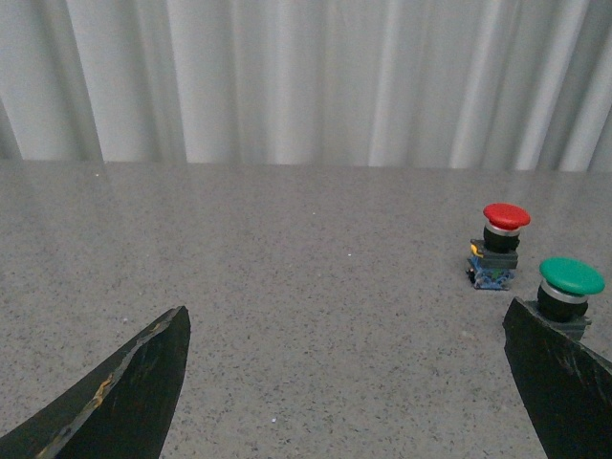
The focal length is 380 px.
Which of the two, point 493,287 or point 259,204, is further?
point 259,204

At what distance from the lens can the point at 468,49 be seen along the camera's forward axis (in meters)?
0.585

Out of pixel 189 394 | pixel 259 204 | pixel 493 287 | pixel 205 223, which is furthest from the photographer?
pixel 259 204

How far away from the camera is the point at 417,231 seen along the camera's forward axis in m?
0.461

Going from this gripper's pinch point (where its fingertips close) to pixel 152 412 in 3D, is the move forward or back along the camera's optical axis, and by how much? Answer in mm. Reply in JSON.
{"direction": "back", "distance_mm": 21}

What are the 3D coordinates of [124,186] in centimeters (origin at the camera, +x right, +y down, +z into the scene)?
(-27.3, -7.3, 57.3)

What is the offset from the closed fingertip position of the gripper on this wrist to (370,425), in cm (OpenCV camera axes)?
(3.2, 9.9, 13.8)

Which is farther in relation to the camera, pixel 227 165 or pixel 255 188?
pixel 227 165

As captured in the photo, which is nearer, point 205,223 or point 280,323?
point 280,323

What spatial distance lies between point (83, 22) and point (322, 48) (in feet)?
1.184

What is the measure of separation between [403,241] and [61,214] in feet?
1.423

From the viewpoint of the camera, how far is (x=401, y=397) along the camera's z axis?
10.18 inches

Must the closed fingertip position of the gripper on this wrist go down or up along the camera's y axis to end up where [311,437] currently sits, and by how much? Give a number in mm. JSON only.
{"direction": "down", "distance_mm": 103}

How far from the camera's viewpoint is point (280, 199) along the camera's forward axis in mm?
540

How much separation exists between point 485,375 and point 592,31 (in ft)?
1.914

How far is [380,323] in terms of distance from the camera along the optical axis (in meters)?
0.321

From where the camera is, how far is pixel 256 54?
0.599 metres

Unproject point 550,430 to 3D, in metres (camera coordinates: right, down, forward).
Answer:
(0.054, 0.043, 0.083)

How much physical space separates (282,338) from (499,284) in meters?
0.213

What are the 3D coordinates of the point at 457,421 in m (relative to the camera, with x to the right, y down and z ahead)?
(0.098, 0.120, 0.243)

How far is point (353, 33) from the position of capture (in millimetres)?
580

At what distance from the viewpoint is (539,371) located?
85mm

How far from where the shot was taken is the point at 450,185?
1.948 ft

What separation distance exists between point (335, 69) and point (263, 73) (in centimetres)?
11.5

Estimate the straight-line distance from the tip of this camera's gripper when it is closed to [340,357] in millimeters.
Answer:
201

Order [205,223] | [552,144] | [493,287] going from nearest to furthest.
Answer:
[493,287], [205,223], [552,144]

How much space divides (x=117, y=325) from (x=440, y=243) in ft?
1.116
